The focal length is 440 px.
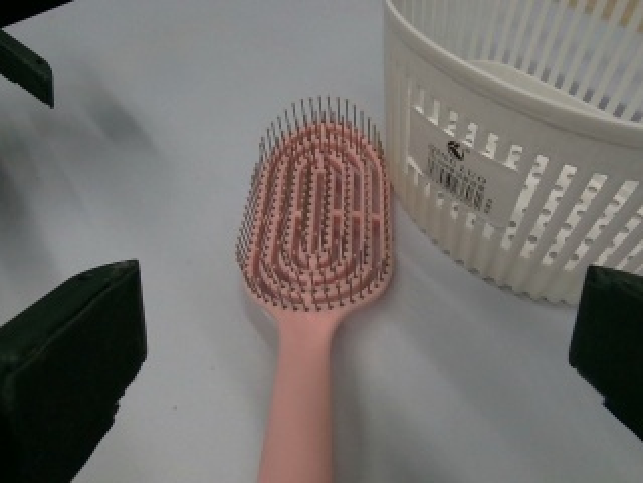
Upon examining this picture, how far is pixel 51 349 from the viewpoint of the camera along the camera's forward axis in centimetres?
5.9

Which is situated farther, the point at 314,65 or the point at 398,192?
the point at 314,65

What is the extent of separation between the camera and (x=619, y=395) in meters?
0.080

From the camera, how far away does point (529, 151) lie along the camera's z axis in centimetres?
13.3

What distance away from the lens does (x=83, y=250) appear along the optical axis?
23.6cm

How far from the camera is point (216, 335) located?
199 mm

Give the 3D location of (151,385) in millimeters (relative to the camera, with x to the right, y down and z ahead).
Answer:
(-74, 63, 188)

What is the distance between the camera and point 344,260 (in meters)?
0.198

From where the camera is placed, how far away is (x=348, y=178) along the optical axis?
0.755ft

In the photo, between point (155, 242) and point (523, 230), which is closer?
point (523, 230)

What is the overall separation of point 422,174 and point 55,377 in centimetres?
15.3

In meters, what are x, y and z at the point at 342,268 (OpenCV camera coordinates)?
(0.009, 0.012, 0.196)

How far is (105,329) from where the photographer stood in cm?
7.2

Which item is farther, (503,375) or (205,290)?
(205,290)

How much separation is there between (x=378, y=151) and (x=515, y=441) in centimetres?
15.1

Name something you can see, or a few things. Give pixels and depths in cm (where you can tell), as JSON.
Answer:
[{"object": "pink hairbrush", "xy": [318, 228], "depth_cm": 21.2}, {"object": "white basket", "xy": [531, 182]}]

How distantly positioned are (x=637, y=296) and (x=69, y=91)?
375mm

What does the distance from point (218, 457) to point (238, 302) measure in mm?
67
